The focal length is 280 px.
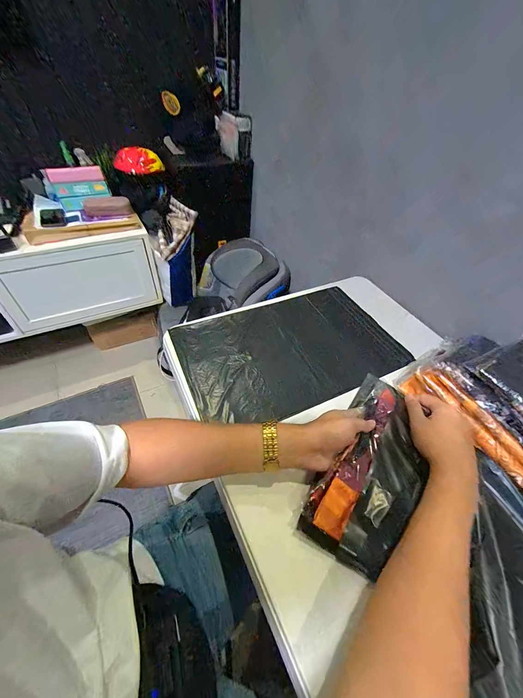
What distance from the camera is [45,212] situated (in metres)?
1.084

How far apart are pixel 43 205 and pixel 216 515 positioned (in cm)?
128.5

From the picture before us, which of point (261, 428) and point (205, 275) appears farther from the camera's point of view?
point (205, 275)

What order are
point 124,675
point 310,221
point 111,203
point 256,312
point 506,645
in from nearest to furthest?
1. point 124,675
2. point 506,645
3. point 256,312
4. point 111,203
5. point 310,221

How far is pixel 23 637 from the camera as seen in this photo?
215 mm

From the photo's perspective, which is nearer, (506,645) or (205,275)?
(506,645)

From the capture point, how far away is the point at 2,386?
1405 millimetres

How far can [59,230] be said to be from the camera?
1000 mm

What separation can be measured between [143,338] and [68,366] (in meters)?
0.420

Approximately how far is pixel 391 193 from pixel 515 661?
4.283 feet

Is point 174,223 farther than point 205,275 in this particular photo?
No

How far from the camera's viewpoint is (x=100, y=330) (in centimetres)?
148.3

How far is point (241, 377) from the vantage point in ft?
1.777

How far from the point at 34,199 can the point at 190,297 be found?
0.706 metres

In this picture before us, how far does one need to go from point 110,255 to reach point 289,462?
1.084 metres

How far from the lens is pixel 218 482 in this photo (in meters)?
0.403

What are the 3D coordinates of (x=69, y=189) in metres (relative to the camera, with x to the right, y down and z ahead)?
(-0.737, -0.613, 1.060)

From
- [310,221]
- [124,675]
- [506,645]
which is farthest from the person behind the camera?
[310,221]

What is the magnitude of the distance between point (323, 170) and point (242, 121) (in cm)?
39.2

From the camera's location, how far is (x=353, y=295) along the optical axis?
0.816 metres

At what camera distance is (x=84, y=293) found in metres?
1.138

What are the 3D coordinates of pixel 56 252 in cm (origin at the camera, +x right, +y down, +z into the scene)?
(-75.0, -35.2, 100.5)

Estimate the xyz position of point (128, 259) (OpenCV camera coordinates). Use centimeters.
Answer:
(-54.3, -36.4, 112.1)
